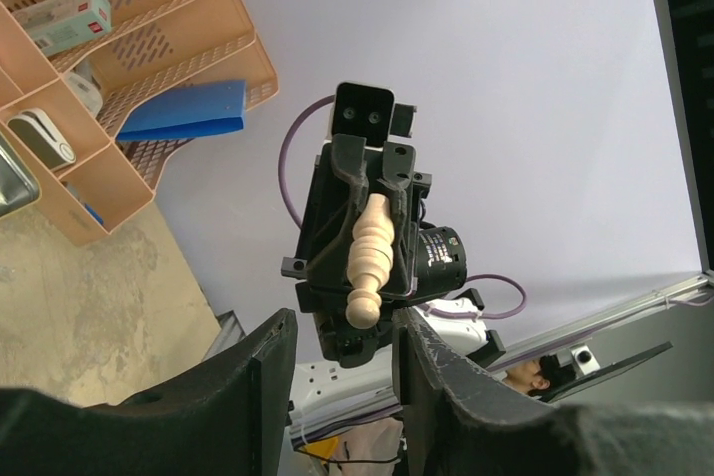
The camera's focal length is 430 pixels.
In camera coordinates, the small pale tan wooden pawn at (370, 252) has a depth of 16cm.
